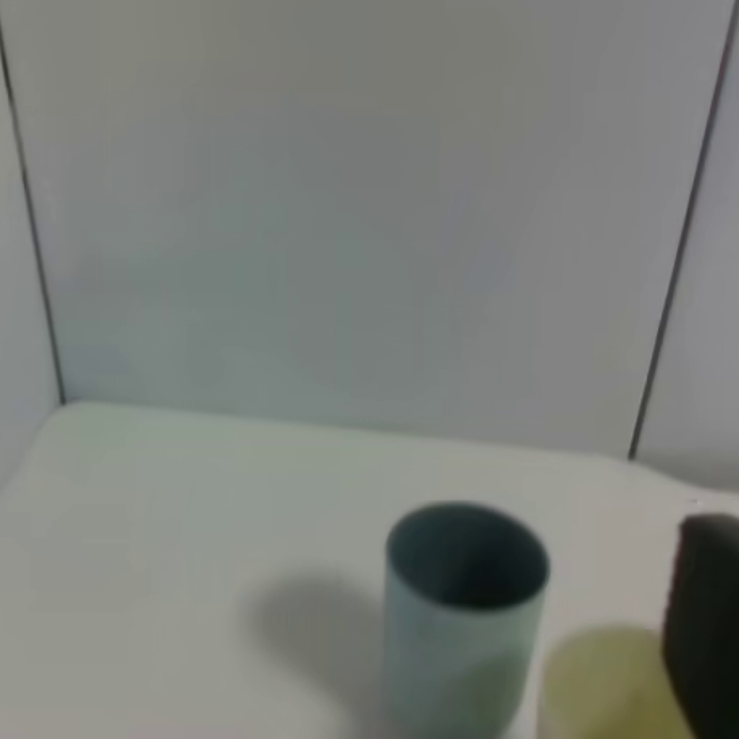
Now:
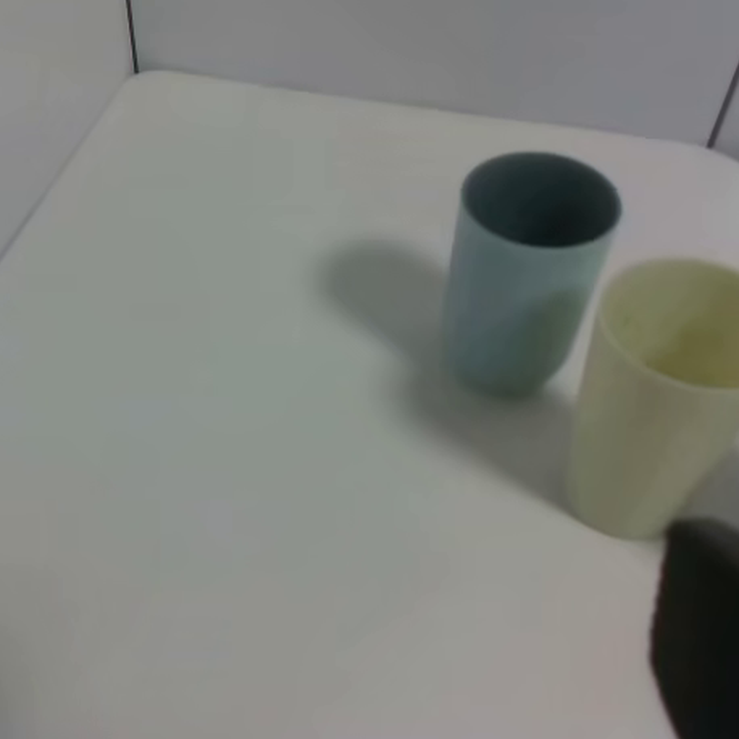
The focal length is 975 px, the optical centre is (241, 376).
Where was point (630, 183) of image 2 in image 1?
[554, 509]
